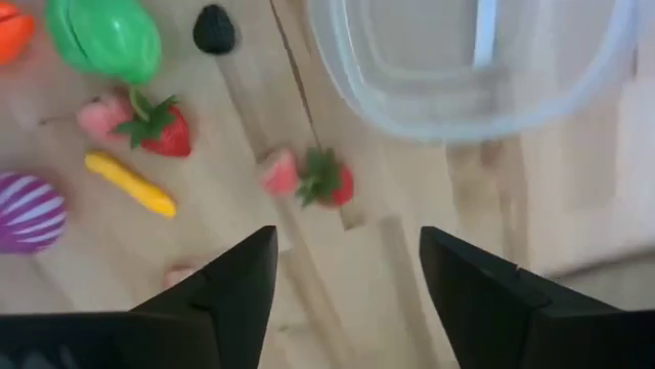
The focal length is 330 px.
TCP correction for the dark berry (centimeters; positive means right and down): -7.5, -7.2
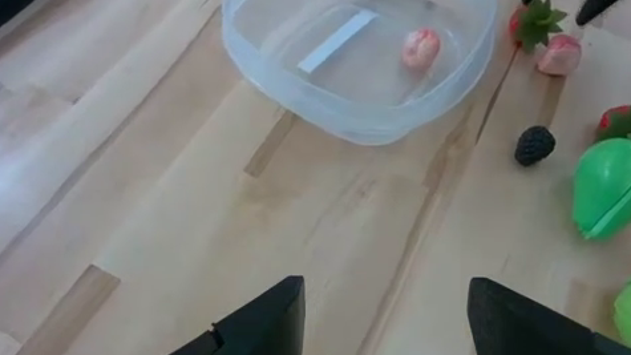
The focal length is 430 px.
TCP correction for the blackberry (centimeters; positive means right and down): 11.1, -0.4
